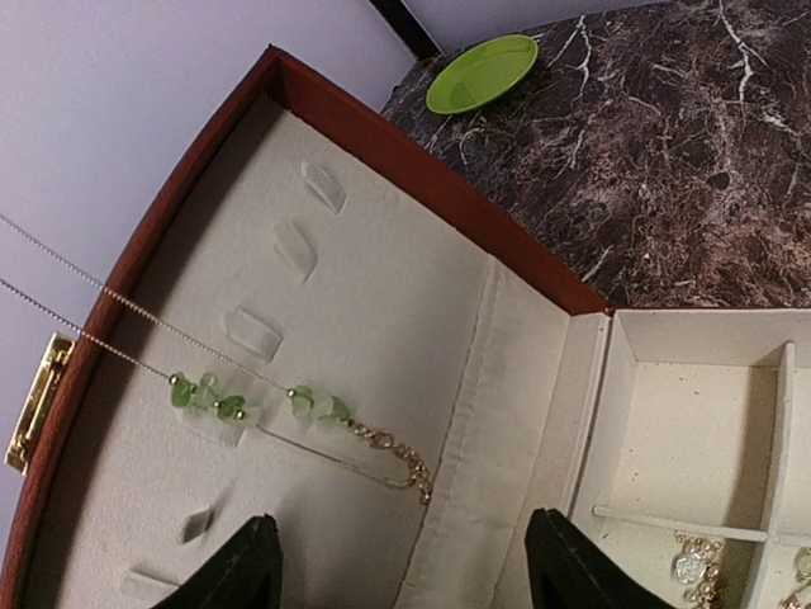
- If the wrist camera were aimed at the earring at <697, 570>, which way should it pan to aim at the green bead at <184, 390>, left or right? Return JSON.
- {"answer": "left"}
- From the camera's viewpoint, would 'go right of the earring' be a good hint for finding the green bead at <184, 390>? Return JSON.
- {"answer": "no"}
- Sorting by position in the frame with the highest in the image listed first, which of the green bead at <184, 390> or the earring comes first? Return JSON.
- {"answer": "the green bead"}
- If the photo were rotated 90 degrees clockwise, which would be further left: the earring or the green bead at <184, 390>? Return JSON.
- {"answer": "the earring"}
